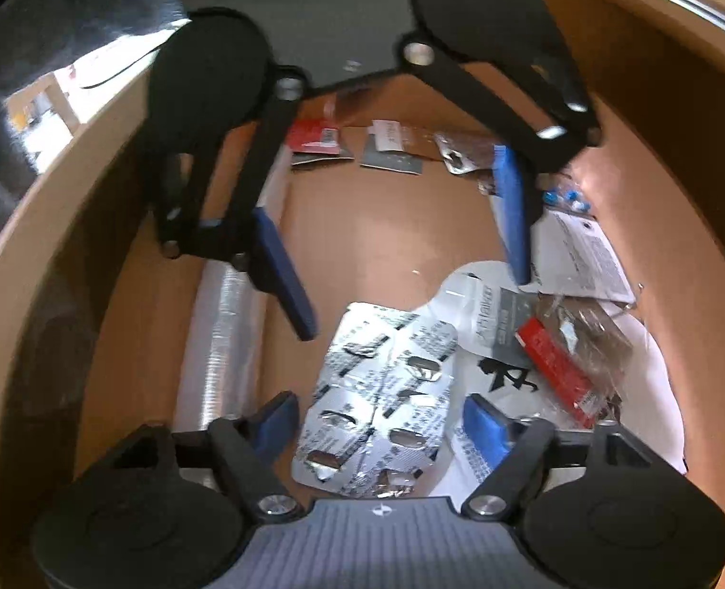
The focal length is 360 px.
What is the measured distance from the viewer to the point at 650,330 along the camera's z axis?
0.645ft

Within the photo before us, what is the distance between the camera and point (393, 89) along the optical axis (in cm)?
29.1

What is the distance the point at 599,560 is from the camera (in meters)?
0.031

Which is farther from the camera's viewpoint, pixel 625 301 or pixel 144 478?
pixel 625 301

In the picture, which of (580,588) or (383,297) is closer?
(580,588)

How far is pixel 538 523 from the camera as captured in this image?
4.3 centimetres

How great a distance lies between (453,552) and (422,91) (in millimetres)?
340

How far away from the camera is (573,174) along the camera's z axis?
0.902ft

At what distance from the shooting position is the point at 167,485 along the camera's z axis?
5.4 centimetres

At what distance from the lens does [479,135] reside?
309 mm

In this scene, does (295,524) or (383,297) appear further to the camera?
(383,297)

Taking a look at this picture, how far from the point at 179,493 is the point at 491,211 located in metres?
0.281

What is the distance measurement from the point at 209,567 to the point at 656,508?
0.073m

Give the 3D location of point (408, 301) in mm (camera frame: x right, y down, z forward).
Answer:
(29, 4, 226)

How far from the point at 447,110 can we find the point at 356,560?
1.141ft

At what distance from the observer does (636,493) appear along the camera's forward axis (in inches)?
1.68

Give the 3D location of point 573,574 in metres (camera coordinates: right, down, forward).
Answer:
(0.028, 0.038, 0.030)
